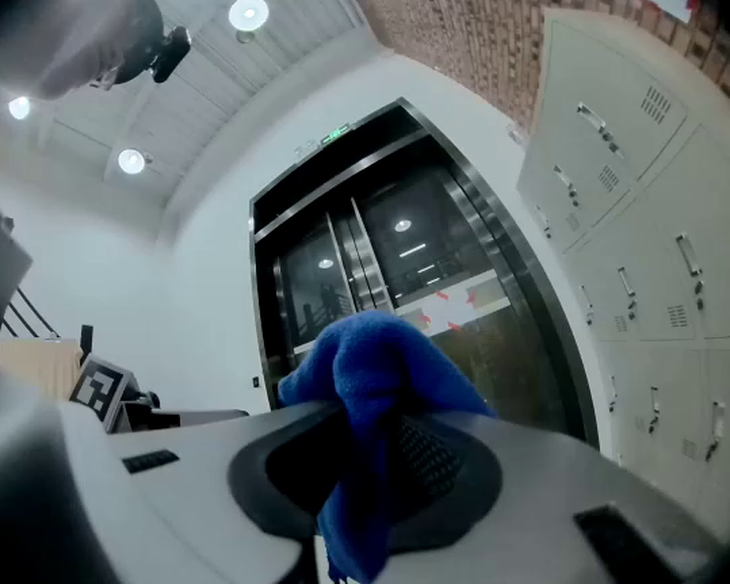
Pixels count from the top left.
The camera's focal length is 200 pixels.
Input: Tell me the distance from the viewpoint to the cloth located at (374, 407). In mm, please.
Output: 85
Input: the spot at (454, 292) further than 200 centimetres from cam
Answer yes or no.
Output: No.
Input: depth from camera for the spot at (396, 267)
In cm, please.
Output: 137.3
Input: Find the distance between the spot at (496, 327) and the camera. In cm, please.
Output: 104.9
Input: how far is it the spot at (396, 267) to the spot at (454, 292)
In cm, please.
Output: 41.6
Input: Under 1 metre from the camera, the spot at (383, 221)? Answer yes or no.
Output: No.
